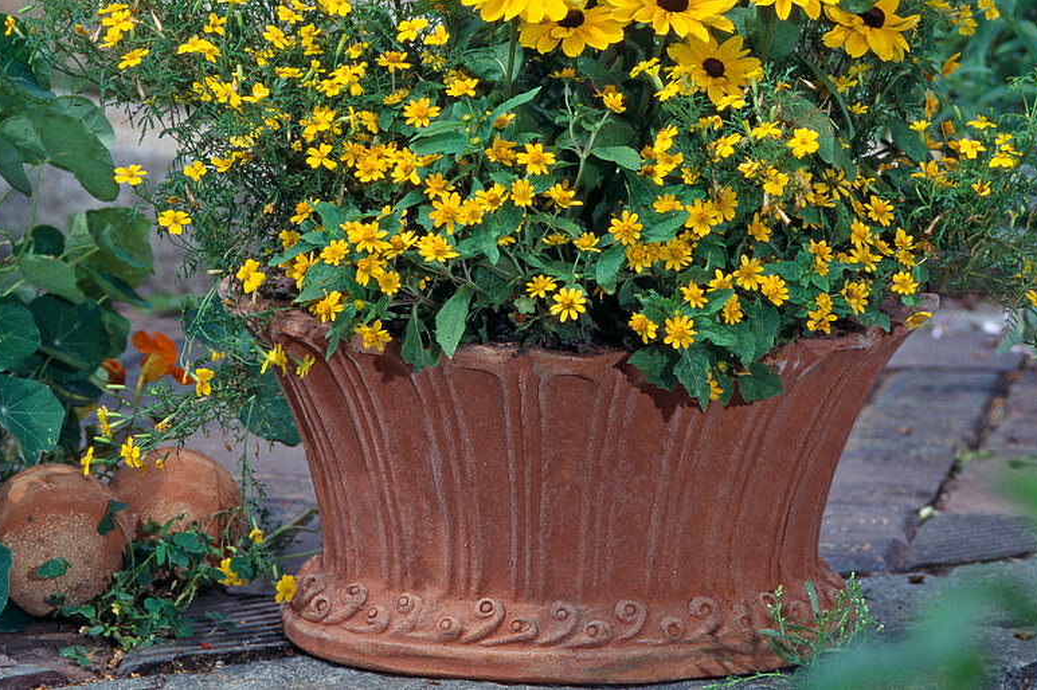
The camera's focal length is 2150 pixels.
lens-to-terracotta planter located at (559, 510) distance - 136 cm.
